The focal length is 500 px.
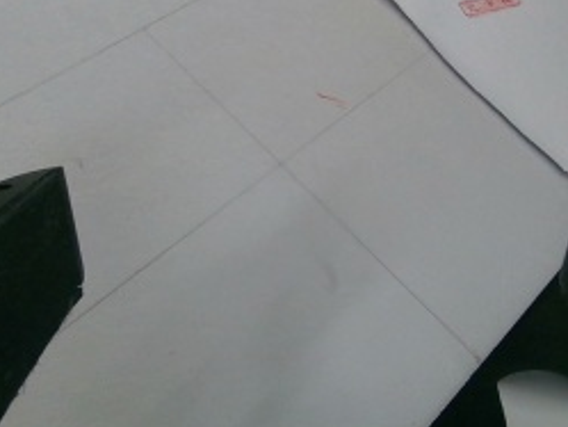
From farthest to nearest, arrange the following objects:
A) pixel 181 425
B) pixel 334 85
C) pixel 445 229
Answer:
pixel 334 85, pixel 445 229, pixel 181 425

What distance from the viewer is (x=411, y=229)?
198 millimetres

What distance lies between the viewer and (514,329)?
198mm

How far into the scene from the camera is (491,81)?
236 mm

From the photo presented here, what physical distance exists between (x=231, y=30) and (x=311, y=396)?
164 millimetres

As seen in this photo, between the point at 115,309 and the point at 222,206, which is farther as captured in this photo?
the point at 222,206

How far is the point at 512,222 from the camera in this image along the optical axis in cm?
20.5

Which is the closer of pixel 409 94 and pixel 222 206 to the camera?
pixel 222 206

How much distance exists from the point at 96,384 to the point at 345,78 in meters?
0.16

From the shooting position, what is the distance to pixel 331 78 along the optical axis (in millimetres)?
227

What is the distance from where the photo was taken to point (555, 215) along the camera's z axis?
0.685 feet

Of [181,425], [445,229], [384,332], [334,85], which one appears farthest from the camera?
[334,85]

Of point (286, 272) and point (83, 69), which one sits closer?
point (286, 272)

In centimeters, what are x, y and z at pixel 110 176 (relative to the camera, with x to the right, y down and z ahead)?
(-6.7, -1.4, 19.2)

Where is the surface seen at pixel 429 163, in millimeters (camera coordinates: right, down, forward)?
(63, -21, 213)

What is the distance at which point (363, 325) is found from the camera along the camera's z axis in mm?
178

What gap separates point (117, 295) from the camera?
172 millimetres

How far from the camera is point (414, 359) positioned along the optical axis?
17.4 cm

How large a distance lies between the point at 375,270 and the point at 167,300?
0.254 feet

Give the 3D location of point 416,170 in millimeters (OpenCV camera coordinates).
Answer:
(56, -18, 211)

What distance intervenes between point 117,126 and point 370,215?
0.11 m

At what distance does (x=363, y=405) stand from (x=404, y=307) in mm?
39

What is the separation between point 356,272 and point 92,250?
0.10 metres
